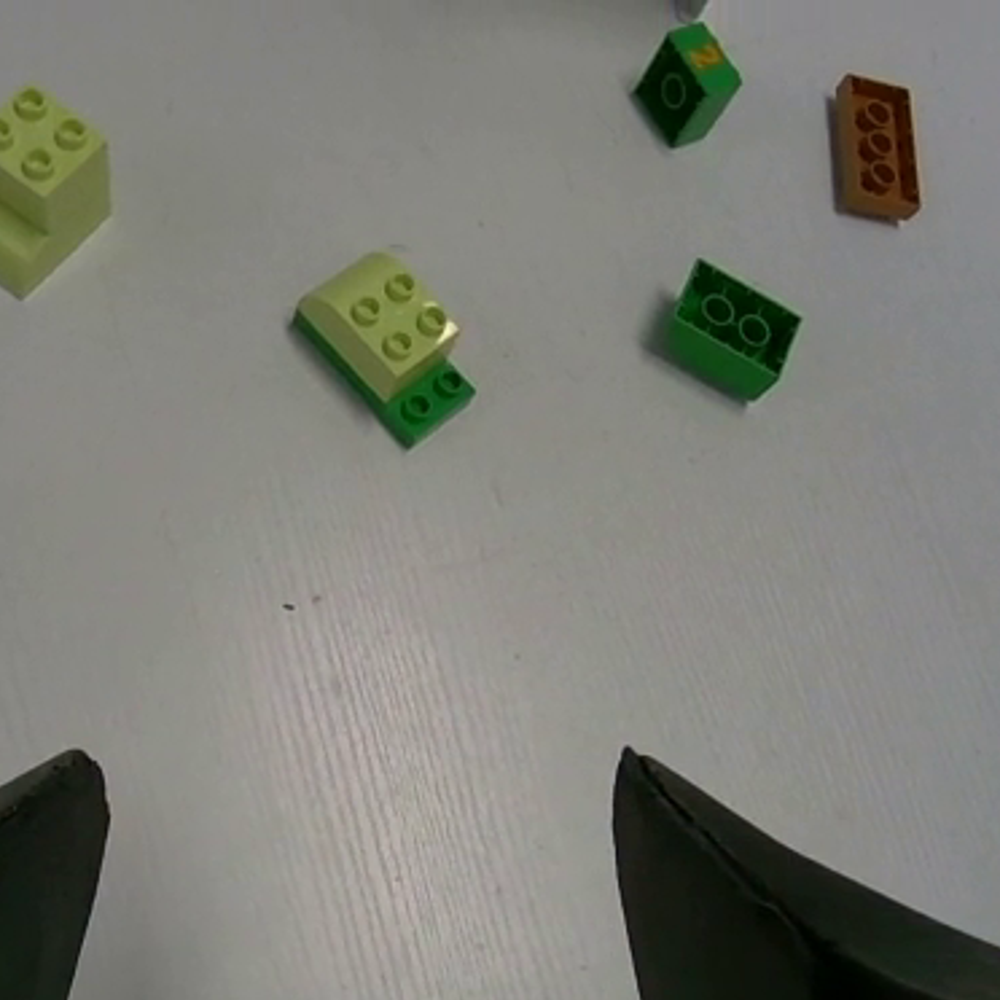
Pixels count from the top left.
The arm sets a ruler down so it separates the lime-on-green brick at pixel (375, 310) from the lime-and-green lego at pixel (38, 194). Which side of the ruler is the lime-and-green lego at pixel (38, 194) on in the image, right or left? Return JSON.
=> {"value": "left"}
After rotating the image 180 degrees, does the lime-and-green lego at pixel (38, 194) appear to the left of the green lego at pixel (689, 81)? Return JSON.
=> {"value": "no"}
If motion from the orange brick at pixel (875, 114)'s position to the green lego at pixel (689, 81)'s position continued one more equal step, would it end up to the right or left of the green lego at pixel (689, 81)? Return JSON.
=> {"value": "left"}
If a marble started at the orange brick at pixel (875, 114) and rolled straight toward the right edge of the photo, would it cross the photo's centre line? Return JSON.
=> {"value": "no"}
